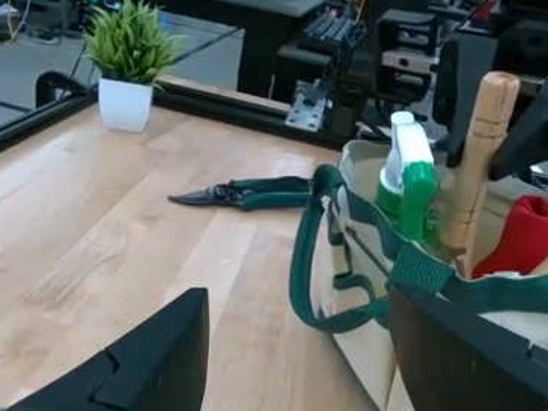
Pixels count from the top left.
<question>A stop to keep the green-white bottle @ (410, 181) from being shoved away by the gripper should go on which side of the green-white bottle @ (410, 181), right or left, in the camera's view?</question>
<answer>right</answer>
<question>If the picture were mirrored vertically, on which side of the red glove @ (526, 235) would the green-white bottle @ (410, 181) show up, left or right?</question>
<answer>left</answer>
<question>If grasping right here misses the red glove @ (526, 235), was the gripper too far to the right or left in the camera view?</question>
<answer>left</answer>
